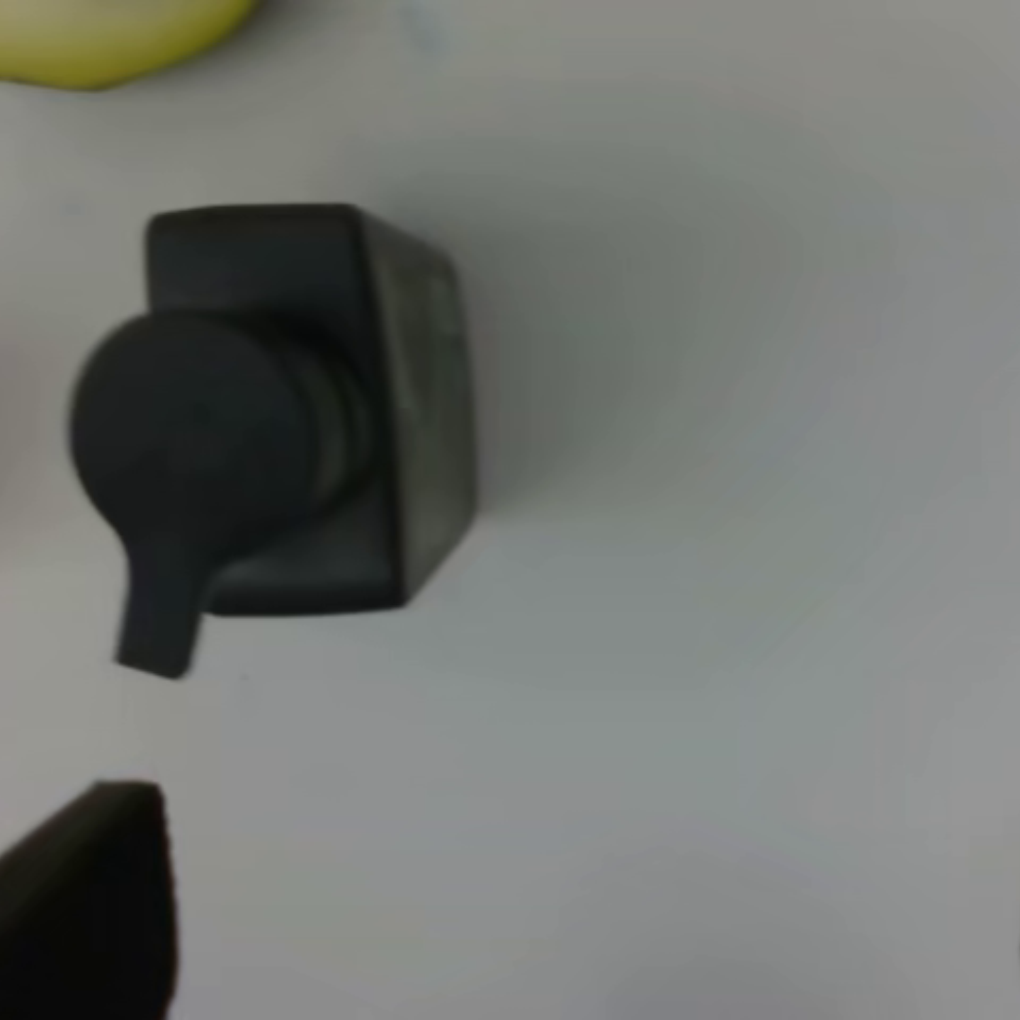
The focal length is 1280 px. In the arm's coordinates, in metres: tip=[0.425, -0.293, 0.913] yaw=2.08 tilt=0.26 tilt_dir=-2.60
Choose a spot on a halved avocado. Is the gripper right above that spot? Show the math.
Halved avocado: at (58, 43)
Where the gripper would land: (583, 547)
Error right in the image ≈ -0.107 m
Error up in the image ≈ 0.109 m
Image right, in the arm's axes = (cos(yaw), sin(yaw)) = (cos(2.08), sin(2.08)) = (-0.487, 0.873)
Image up, in the arm's axes = (-sin(yaw), cos(yaw)) = (-0.873, -0.487)
Move = error right × image right + error up × image up = -0.107 × (-0.487, 0.873) + 0.109 × (-0.873, -0.487) = (-0.043, -0.146) m
Target = tip + move = (0.425, -0.293) + (-0.043, -0.146) = (0.382, -0.439) m
Distance to move = √((-0.043)² + (-0.146)²) = 0.152 m
Lined up (within 0.02 m)? 0.152 ≥ 0.02, so no
